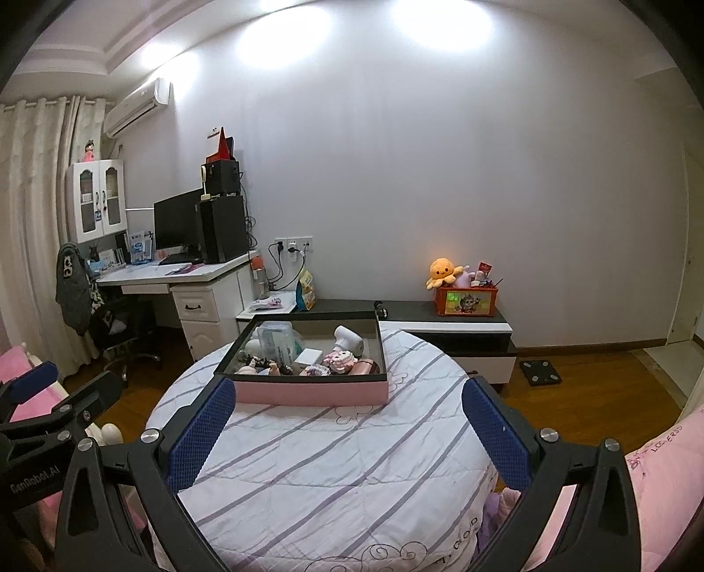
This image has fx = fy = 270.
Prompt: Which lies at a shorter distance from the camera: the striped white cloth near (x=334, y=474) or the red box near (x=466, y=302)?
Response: the striped white cloth

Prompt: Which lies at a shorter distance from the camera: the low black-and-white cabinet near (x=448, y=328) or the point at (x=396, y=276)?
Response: the low black-and-white cabinet near (x=448, y=328)

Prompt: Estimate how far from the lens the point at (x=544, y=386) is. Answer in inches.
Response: 49 in

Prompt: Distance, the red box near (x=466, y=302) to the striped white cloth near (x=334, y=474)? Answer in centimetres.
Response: 124 cm

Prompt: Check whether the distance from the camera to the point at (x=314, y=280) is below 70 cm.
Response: no

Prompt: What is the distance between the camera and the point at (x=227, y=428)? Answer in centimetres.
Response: 35 cm

